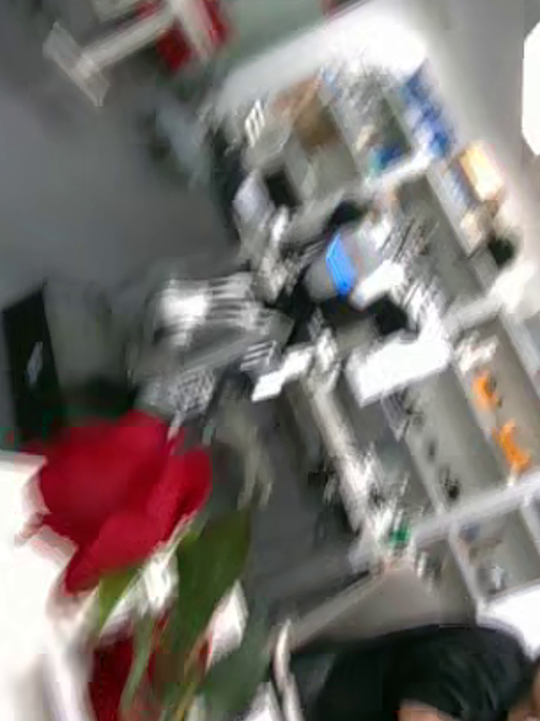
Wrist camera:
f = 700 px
Which is farther out, the surface at 285,238 or the surface at 248,376? Answer: The surface at 285,238 is deeper.
Camera distance of the surface at 105,213? Round it. Answer: 3.8 m, roughly.
Give me the range from the camera to the surface at 176,209. Round it. Answer: The camera is 5.1 m from the surface at 176,209.
Estimate how far from the lens the surface at 342,335 is. Round it. Answer: Approximately 2.2 m.
Measure the straight-line distance from the surface at 369,296 to the surface at 248,376. Round it. Answer: It comes to 0.5 m.
Does the camera see the surface at 337,98 at a greater distance than the surface at 369,296? Answer: yes
